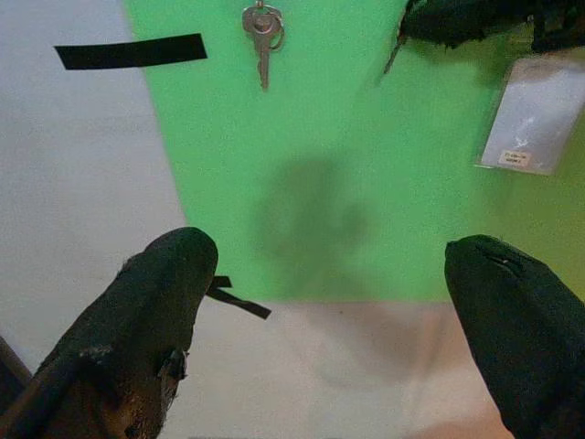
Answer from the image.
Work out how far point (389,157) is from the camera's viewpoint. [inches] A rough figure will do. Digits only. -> 12
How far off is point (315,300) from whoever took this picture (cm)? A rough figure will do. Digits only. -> 39
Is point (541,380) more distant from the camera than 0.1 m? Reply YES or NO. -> NO
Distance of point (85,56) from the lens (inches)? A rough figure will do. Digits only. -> 10
